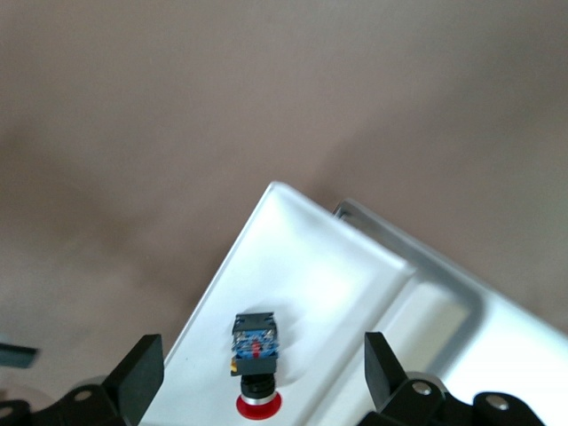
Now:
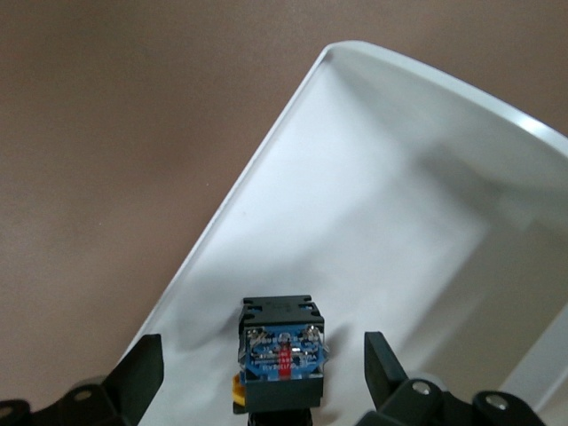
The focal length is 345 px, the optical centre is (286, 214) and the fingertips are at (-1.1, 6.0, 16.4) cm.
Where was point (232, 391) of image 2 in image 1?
[230, 365]
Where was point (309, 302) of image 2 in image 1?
[271, 316]
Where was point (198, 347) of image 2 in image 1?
[213, 341]
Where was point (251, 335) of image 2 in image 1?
[237, 336]
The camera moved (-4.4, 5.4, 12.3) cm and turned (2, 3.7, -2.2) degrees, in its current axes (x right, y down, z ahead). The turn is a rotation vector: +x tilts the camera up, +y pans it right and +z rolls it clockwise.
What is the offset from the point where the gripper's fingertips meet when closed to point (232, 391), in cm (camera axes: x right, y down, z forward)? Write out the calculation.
In image 1: (230, 365)
Lens distortion: small
Corrected for the turn = (230, 365) rotated by (-2, -3.7, 2.2) degrees = (200, 379)
Shift in x = 200 − 232 = -32 px
Pixels from centre = 200 − 286 = -86 px
Depth = (focal length × move right − pixels from centre × move ahead) / shift = (345 × (-4.4) − (-86) × 12.3) / (-32) = (-1518 − (-1057.8)) / (-32) = -460.2 / (-32) = 14.4 cm
Right of the camera = (x − centre x) × depth / focal length = (232 − 286) × 14.4 / 345 = -2.3 cm
Down from the camera = (y − centre y) × depth / focal length = (391 − 214) × 14.4 / 345 = 7.4 cm
From the fingertips = (right, down, depth) − fingertips = (-2.3, 7.4, 14.4) − (-1.1, 6.0, 16.4) = (-1.2, 1.4, -2.0) cm
Would closing now pinch that exact spot? maybe
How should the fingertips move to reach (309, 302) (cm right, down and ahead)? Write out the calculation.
In image 1: (271, 316)
Lens distortion: small
Corrected for the turn = (271, 316) rotated by (-2, -3.7, 2.2) degrees = (244, 329)
Shift in x = 244 − 309 = -65 px
Pixels from centre = 244 − 286 = -42 px
Depth = (focal length × move right − pixels from centre × move ahead) / shift = (345 × (-4.4) − (-42) × 12.3) / (-65) = (-1518 − (-516.6)) / (-65) = -1001.4 / (-65) = 15.4 cm
Right of the camera = (x − centre x) × depth / focal length = (309 − 286) × 15.4 / 345 = 1.0 cm
Down from the camera = (y − centre y) × depth / focal length = (302 − 214) × 15.4 / 345 = 3.9 cm
From the fingertips = (right, down, depth) − fingertips = (1.0, 3.9, 15.4) − (-1.1, 6.0, 16.4) = (2.1, -2.1, -1.0) cm
Would closing now pinch that exact spot? no
